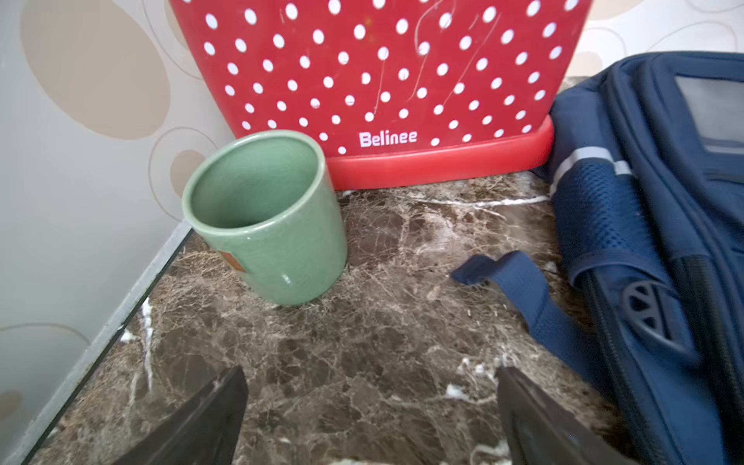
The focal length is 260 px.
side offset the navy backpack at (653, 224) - 16.8 centimetres to the right
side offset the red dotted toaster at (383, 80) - 0.9 centimetres to the right
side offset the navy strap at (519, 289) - 8.7 centimetres to the right
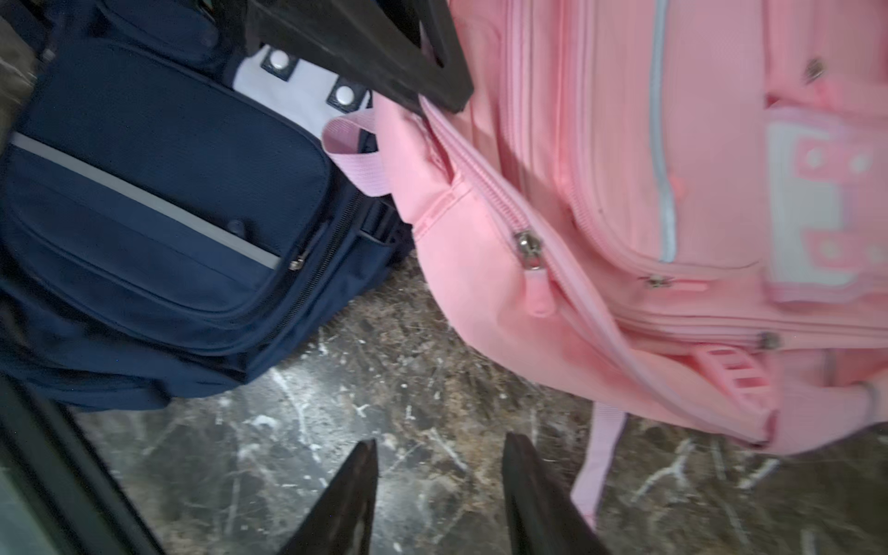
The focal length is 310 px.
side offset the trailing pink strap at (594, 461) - 12.8 centimetres to the right
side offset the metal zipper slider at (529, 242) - 3.5 centimetres to the right
